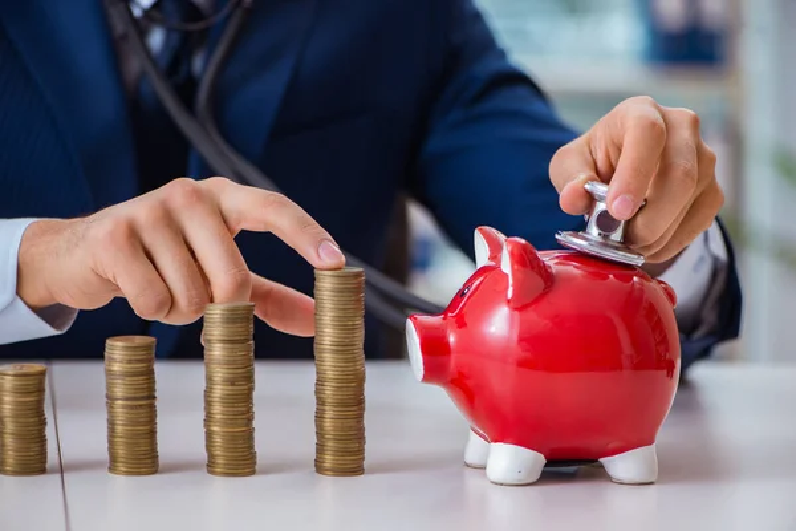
Does the gap between the lens and the stethoscope chest piece near (601, 232) exceed 40 centimetres? Reply YES or NO.
YES
As seen in the photo, which lies farther from the camera: the red piggy bank near (552, 360) or the spot at (11, 290)?
the spot at (11, 290)
the camera and the stack of gold coin near (338, 371) more than 100 centimetres apart? Reply YES or NO.
NO
How far is the stethoscope chest piece near (601, 232) to the stack of gold coin near (338, 371) in centimetres?
15.2 centimetres
